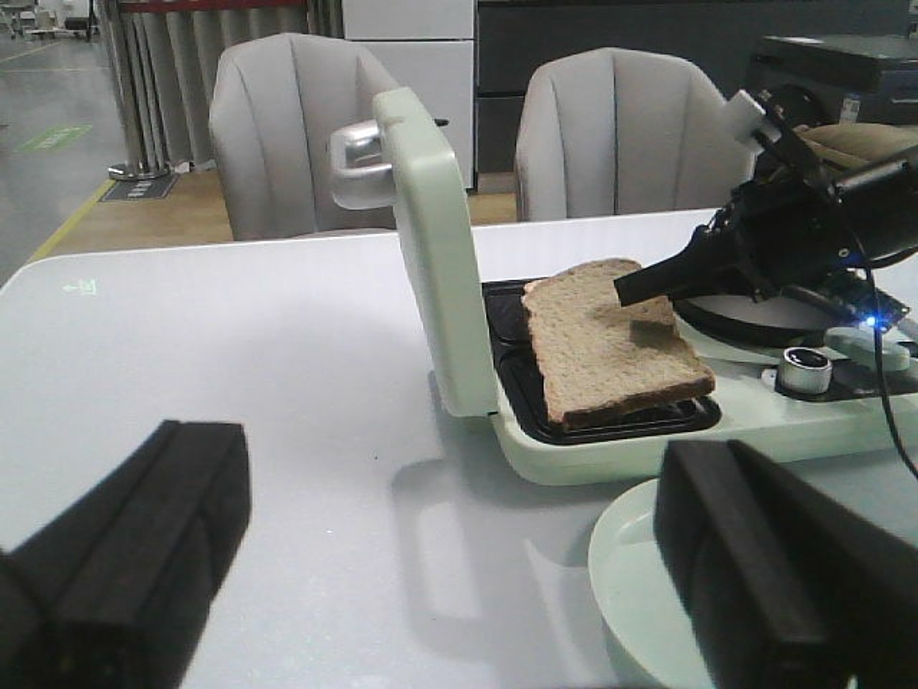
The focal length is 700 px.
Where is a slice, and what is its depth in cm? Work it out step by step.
Pixel: (613, 359)
Endpoints: (536, 360), (674, 320)
Apparent size = sqrt((674 - 536)^2 + (360 - 320)^2) = 144 px
Physical size: about 10.9 cm
Depth = focal length * physical size / apparent size = 700 * 10.9 / 144 = 53.0 cm
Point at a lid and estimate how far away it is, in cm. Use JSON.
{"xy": [432, 207], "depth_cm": 35.3}
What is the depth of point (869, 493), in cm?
48.5
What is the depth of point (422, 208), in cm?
35.3
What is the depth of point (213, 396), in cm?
59.5
